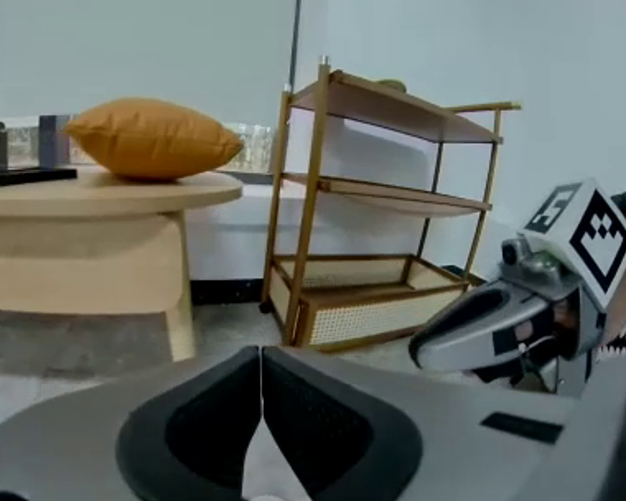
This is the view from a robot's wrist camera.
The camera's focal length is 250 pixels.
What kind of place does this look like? It looks like an indoor room with pale walls, a wooden table and a shelf cart.
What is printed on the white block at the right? Black-and-white square markers
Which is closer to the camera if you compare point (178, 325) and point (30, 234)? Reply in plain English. Of point (178, 325) and point (30, 234), the shallower in depth is point (30, 234).
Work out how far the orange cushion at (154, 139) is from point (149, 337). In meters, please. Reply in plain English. Between the orange cushion at (154, 139) and point (149, 337), the distance is 0.596 m.
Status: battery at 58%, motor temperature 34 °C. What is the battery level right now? The battery is at 58%.
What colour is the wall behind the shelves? White, slightly bluish
